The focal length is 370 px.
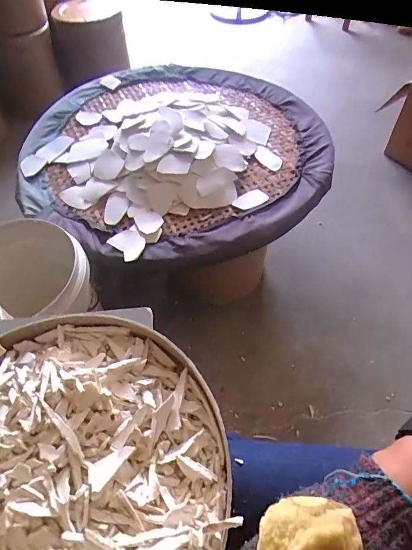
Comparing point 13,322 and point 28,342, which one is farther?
point 13,322

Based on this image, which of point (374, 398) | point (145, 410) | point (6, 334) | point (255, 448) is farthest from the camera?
point (374, 398)

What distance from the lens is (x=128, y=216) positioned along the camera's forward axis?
0.872 meters

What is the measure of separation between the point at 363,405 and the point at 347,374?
0.262ft

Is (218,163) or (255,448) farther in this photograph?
(218,163)

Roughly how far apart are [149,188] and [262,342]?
1.585ft

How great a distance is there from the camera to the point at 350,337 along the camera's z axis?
3.320 ft

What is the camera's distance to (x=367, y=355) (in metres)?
0.960

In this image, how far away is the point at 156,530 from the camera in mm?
296

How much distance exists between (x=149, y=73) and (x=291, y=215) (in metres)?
0.763

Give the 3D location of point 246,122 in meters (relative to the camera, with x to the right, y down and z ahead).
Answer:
(0.111, -0.419, 1.006)

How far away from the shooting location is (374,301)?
3.342 ft

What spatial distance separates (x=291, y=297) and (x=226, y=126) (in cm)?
49.1

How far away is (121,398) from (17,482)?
10.4cm

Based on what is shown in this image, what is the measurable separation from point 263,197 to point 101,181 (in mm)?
417

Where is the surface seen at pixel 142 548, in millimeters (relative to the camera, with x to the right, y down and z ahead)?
(-50, 214, 286)

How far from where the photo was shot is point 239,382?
919mm

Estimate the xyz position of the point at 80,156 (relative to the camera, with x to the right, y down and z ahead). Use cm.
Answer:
(-35.1, -33.3, 102.5)

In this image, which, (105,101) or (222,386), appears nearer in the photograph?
(222,386)

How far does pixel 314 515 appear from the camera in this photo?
216 millimetres

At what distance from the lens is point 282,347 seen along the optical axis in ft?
3.090

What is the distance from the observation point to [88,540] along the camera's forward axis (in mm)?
287

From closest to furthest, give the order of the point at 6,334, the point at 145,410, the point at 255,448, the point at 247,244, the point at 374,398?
the point at 145,410 < the point at 6,334 < the point at 255,448 < the point at 247,244 < the point at 374,398
